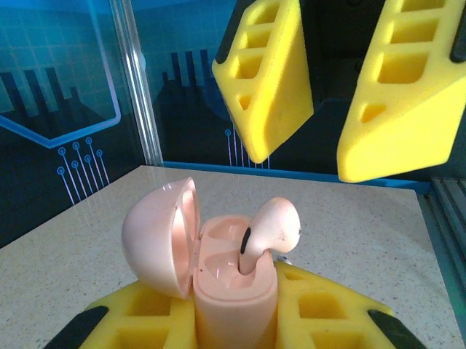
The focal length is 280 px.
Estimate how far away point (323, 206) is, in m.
0.547
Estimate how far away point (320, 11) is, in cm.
12.4
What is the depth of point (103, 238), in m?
0.516
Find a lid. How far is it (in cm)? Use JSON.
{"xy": [161, 225], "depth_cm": 6.1}
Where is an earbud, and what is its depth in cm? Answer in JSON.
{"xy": [274, 229], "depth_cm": 7.2}
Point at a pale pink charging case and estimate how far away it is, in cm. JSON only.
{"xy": [170, 254], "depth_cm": 5.7}
